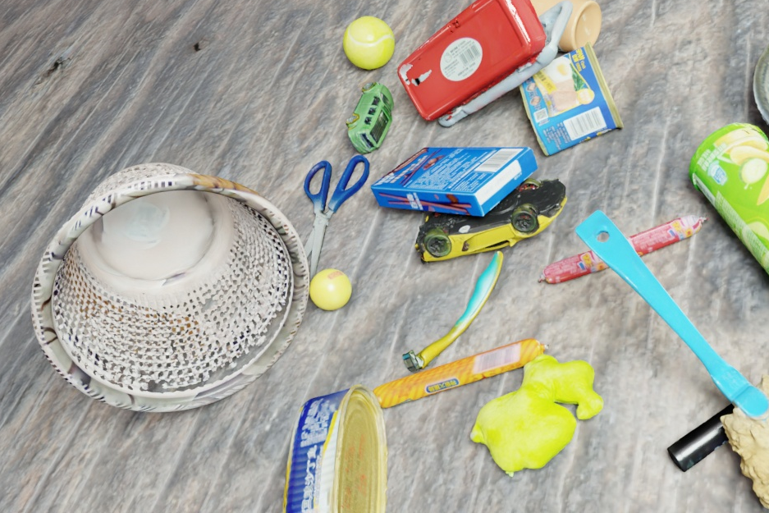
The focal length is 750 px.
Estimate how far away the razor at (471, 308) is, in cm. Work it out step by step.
Edges: (503, 258), (405, 366)
Actual size across the view ≈ 12.9 cm
Size in the image = √((503 − 405)² + (366 − 258)²) = 146 px
Distance from the camera = focal length × actual size ÷ size in the image = 750 × 12.9 ÷ 146 = 66.3 cm
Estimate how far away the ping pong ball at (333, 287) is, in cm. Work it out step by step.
Edges: (309, 289), (352, 289)
Actual size across the view ≈ 4.2 cm
Size in the image = 352 − 309 = 43 px
Distance from the camera = focal length × actual size ÷ size in the image = 750 × 4.2 ÷ 43 = 73.3 cm
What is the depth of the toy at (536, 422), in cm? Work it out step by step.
Edges: (492, 458), (589, 364)
Actual size across the view ≈ 10.4 cm
Size in the image = √((589 − 492)² + (458 − 364)²) = 135 px
Distance from the camera = focal length × actual size ÷ size in the image = 750 × 10.4 ÷ 135 = 57.8 cm
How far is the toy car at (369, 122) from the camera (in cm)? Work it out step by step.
Edges: (386, 86), (356, 149)
Actual size across the view ≈ 8.1 cm
Size in the image = √((386 − 356)² + (149 − 86)²) = 70 px
Distance from the camera = focal length × actual size ÷ size in the image = 750 × 8.1 ÷ 70 = 86.8 cm
